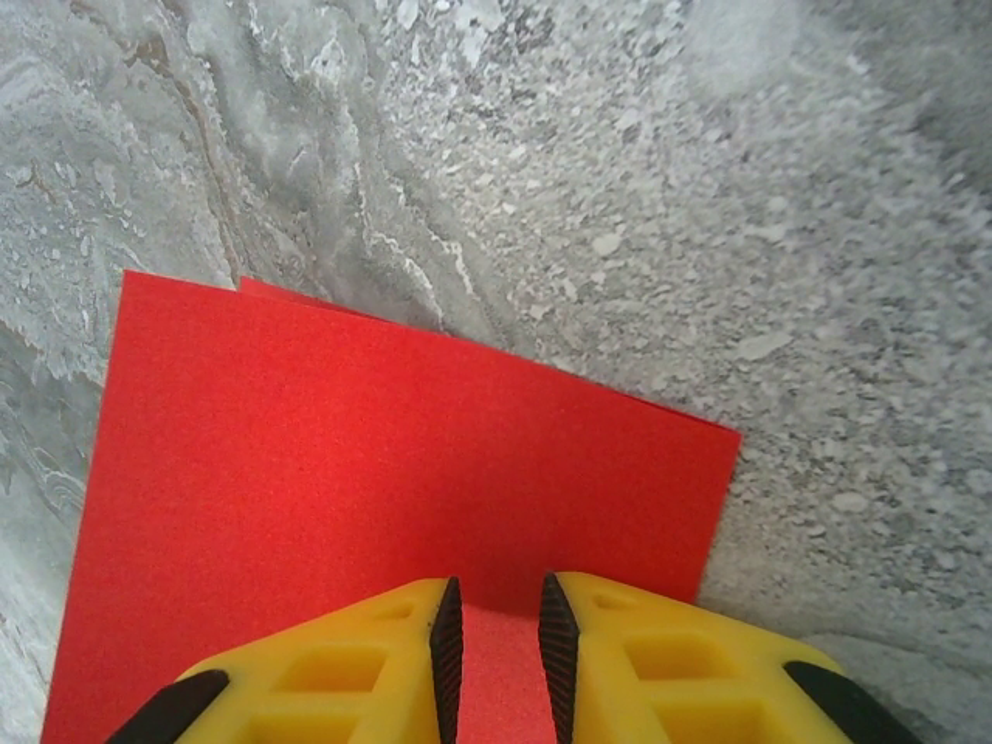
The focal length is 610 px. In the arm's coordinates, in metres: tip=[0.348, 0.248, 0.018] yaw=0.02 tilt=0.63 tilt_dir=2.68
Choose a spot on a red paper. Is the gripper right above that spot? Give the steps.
Red paper: at (301, 461)
Going straight down, the gripper lands at: (504, 601)
Error right in the picture ~ -0.032 m
Error up in the picture ~ 0.022 m
Picture right, in the arm's axes = (cos(yaw), sin(yaw)) = (cos(0.02), sin(0.02)) = (1.000, 0.020)
Picture up, in the arm's axes = (-sin(yaw), cos(yaw)) = (-0.020, 1.000)
Move = error right * picture right + error up * picture up = -0.032 * (1.000, 0.020) + 0.022 * (-0.020, 1.000) = (-0.032, 0.021) m
New position = tip + move = (0.348, 0.248) + (-0.032, 0.021) = (0.316, 0.269) m
Length of the move = sqrt((-0.032)**2 + 0.021**2) = 0.038 m
Lined up (within 0.02 m)? 0.038 >= 0.02, so no
